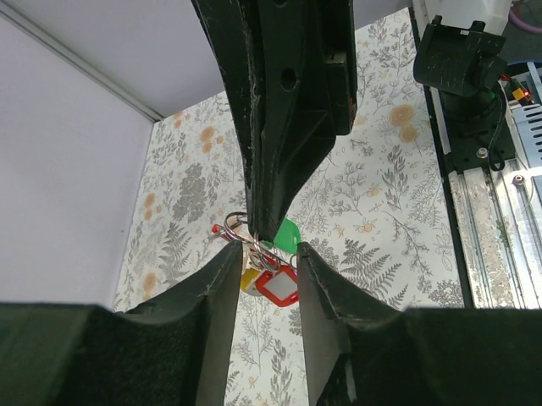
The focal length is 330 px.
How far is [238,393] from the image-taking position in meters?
0.502

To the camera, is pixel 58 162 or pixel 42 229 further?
pixel 58 162

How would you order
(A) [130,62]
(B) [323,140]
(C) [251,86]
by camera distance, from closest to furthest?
1. (C) [251,86]
2. (B) [323,140]
3. (A) [130,62]

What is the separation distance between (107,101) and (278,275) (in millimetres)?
870

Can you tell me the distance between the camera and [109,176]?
83.4 cm

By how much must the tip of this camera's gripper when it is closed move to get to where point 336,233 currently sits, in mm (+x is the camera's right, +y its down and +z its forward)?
(103, 21, 364)

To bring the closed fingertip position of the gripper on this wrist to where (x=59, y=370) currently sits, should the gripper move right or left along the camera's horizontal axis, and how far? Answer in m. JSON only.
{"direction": "left", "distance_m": 0.017}

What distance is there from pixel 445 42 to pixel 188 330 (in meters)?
0.422

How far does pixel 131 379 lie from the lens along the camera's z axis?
45 millimetres

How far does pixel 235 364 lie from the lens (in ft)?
1.715

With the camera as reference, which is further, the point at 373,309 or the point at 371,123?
the point at 371,123

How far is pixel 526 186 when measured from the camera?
399mm

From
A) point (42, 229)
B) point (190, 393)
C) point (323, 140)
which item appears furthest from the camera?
point (42, 229)

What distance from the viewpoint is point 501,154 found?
418 millimetres

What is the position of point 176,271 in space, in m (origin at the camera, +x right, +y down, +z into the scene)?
(-0.198, 0.132, 0.675)

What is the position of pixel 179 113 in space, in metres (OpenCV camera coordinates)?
(-0.255, -0.258, 0.901)

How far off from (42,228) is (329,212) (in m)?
0.590

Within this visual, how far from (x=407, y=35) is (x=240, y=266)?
60.5 cm

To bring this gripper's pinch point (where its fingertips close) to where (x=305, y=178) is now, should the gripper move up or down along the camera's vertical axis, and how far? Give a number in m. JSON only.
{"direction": "up", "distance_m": 0.035}

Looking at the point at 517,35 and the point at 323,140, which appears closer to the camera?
the point at 323,140

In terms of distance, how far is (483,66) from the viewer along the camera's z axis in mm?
352

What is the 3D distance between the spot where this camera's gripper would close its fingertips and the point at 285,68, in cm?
8.1

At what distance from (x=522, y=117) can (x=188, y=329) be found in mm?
525

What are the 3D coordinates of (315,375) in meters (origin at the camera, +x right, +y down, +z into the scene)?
(0.011, 0.044, 0.086)

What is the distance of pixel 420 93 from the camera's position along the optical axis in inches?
20.70

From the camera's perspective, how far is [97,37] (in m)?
0.754

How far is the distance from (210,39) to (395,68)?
50.9 centimetres
